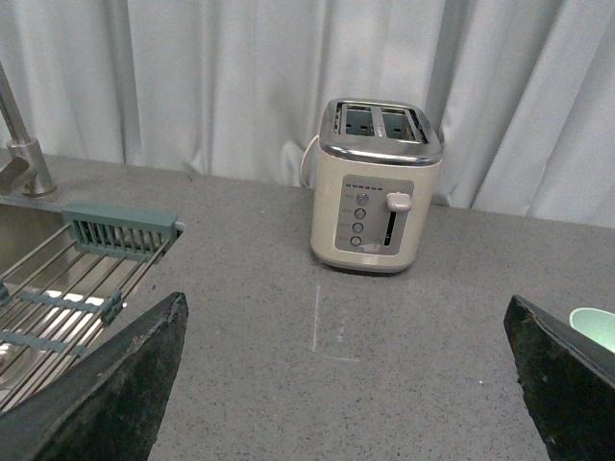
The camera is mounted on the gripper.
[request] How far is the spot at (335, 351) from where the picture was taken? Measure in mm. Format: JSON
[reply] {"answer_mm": 428}
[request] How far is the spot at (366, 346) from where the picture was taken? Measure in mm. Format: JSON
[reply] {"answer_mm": 435}
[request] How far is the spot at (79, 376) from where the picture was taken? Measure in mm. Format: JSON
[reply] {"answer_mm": 68}
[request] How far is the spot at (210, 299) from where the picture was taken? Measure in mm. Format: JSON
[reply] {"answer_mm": 485}
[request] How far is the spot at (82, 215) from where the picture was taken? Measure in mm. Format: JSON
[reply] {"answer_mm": 647}
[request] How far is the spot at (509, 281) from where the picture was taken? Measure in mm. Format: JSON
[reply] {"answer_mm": 548}
